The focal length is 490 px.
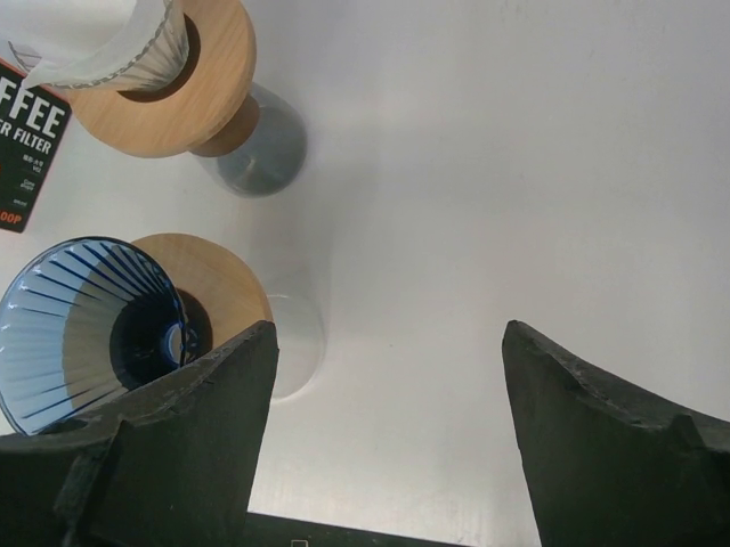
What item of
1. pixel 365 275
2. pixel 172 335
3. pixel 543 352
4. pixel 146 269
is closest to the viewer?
pixel 543 352

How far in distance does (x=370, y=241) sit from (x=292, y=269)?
69 millimetres

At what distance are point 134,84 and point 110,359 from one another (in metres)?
0.146

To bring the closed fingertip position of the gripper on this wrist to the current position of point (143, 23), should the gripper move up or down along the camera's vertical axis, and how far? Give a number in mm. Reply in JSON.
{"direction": "up", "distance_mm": 131}

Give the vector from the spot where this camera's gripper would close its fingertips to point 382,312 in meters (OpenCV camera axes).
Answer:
(0.007, 0.014, 0.237)

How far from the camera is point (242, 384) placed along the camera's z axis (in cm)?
11.4

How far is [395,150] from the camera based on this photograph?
0.403m

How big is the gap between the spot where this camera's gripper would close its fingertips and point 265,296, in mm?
127

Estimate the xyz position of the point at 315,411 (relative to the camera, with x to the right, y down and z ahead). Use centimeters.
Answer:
(-3.8, 10.9, 38.9)

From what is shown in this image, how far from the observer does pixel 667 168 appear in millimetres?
351

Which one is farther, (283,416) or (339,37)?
(339,37)

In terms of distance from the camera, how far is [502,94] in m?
0.389

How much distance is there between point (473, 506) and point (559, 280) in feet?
0.581

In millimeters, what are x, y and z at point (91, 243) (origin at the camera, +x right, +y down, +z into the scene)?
(-120, -13, 222)

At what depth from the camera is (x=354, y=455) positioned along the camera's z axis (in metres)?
0.377

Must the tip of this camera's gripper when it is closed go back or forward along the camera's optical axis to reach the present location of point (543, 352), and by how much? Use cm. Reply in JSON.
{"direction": "back", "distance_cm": 3.9}

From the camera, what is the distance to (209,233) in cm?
43.1

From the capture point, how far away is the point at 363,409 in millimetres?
380

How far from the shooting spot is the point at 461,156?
1.278 feet

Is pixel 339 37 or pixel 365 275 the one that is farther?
pixel 339 37

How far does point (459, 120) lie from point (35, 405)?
0.334 meters

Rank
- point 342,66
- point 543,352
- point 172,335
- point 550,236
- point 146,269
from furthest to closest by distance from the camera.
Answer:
point 342,66 > point 550,236 > point 172,335 > point 146,269 > point 543,352

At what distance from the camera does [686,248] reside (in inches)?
13.41

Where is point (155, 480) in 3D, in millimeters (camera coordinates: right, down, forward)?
(-31, 31, 74)

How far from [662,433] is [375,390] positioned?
32.3 centimetres

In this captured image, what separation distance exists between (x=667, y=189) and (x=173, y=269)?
1.120 feet

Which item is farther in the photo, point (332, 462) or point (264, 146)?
point (264, 146)
